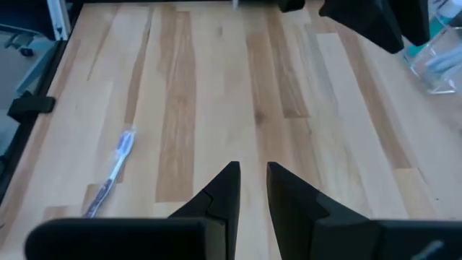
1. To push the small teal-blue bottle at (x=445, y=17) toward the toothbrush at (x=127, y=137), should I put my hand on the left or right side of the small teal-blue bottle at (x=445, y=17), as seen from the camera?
right
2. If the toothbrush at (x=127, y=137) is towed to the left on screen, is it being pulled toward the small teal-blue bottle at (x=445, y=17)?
no
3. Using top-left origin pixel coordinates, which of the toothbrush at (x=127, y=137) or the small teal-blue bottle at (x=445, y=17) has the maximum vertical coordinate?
the toothbrush
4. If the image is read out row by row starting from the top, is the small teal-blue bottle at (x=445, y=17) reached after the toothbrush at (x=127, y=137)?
no
